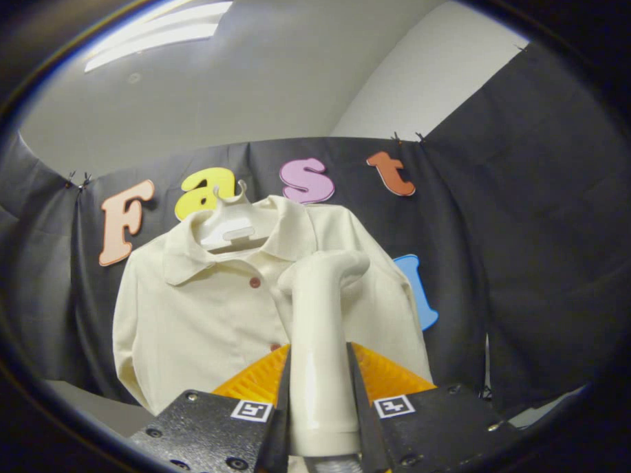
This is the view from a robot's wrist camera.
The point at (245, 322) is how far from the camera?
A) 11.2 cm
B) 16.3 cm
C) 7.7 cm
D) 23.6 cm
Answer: D)
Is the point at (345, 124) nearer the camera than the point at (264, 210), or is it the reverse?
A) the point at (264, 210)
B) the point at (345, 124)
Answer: A)
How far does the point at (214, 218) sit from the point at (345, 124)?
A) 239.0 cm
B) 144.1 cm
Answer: A)
